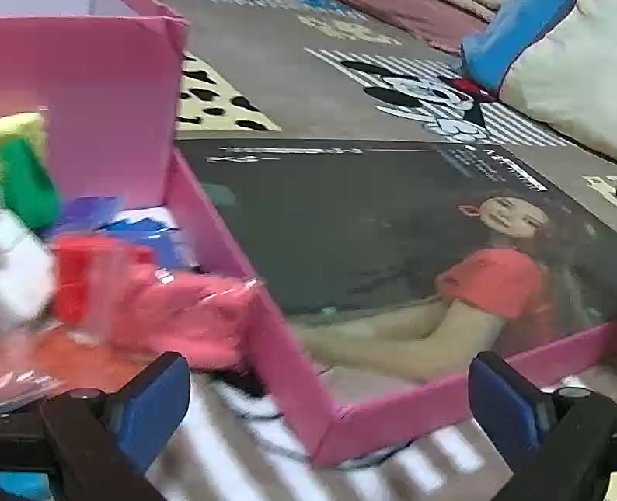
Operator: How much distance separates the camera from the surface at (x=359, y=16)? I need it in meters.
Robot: 1.086
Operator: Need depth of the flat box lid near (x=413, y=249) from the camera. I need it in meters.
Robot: 0.289
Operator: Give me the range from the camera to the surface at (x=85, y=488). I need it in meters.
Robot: 0.068
